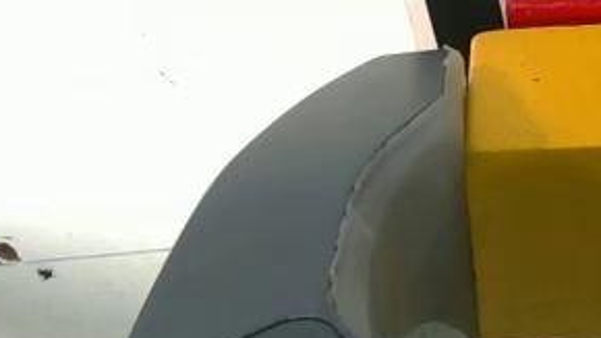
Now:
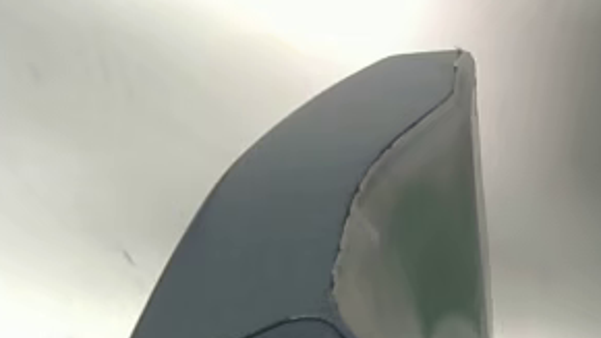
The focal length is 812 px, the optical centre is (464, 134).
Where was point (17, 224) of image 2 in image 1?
out of view
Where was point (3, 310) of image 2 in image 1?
out of view
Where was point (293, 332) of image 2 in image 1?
on the gripper
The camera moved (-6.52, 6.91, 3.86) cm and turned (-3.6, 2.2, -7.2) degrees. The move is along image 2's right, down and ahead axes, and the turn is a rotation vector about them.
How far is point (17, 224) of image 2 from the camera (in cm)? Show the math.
Same point in image 1: out of view, so can't triangulate
Estimated depth ≈ 31.9 cm
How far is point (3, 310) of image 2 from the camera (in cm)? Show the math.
Same point in image 1: out of view, so can't triangulate
Estimated depth ≈ 35.6 cm
